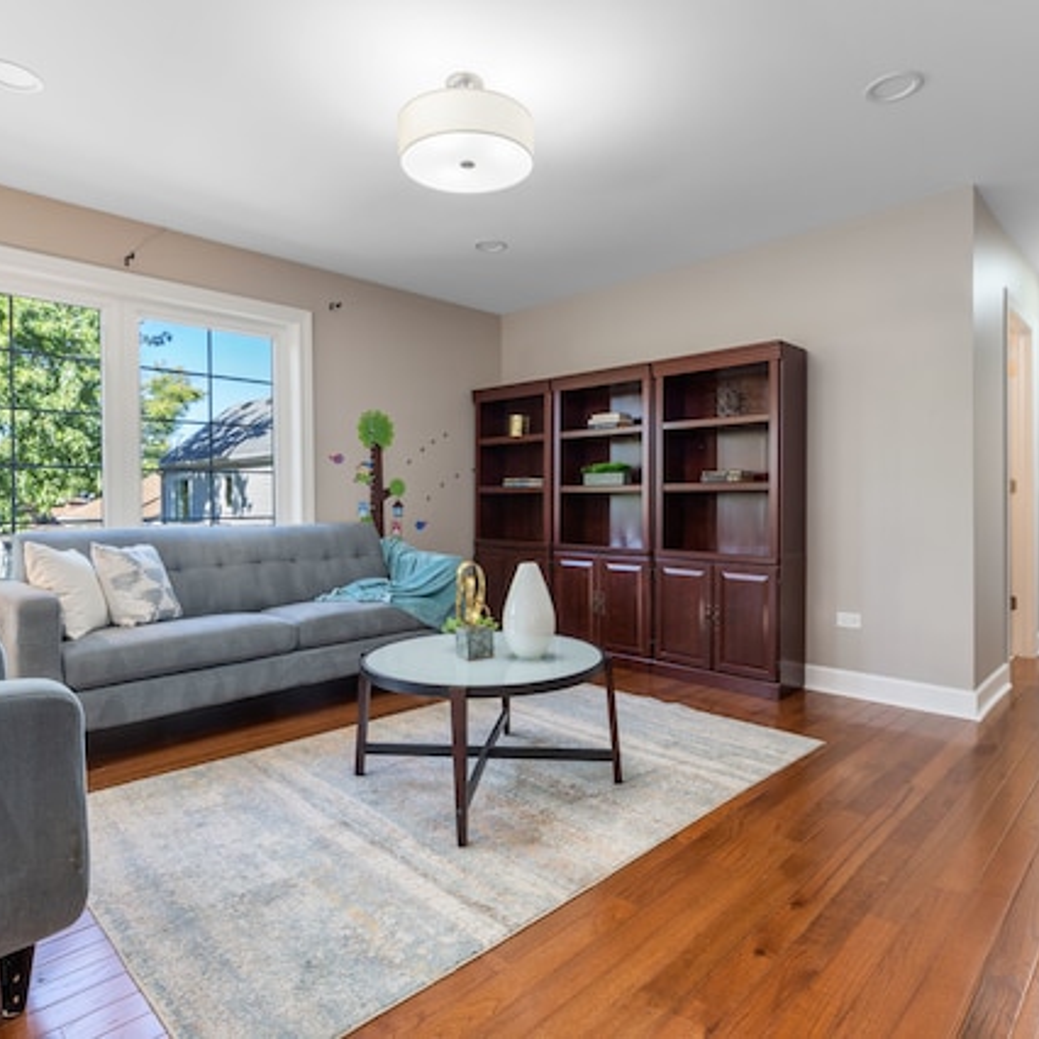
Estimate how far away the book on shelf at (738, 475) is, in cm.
413.3
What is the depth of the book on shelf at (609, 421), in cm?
471.9
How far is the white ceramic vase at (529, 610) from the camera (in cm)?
260.4
